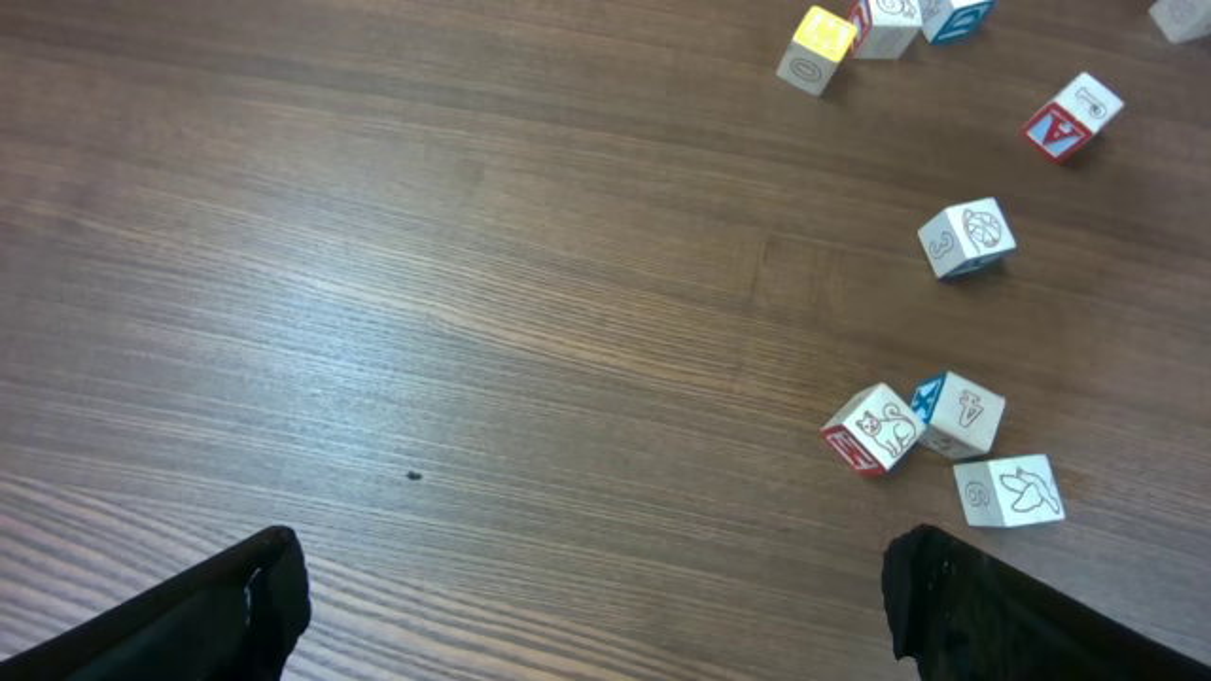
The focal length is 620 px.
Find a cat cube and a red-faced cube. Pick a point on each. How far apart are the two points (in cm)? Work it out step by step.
Cat cube: at (825, 34), depth: about 34.7 cm
Red-faced cube: at (1073, 116), depth: about 34.0 cm
Difference in the image plane: about 14.5 cm
Depth difference = 34.7 - 34.0 = 0.7 cm
Distance = sqrt(difference in the image plane^2 + depth difference^2) = sqrt(14.5^2 + 0.7^2) = 14.5 cm
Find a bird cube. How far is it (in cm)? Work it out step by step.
Pixel: (1007, 485)
Opposite edges: (1005, 458), (1013, 526)
Span in the image = sqrt((1013 - 1005)^2 + (526 - 458)^2) = 68 px
Actual span: about 3.0 cm
Distance = focal length * actual span / span in the image = 620 * 3.0 / 68 = 27.4 cm
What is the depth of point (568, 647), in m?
0.282
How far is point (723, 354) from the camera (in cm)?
32.3
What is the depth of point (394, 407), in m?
0.308
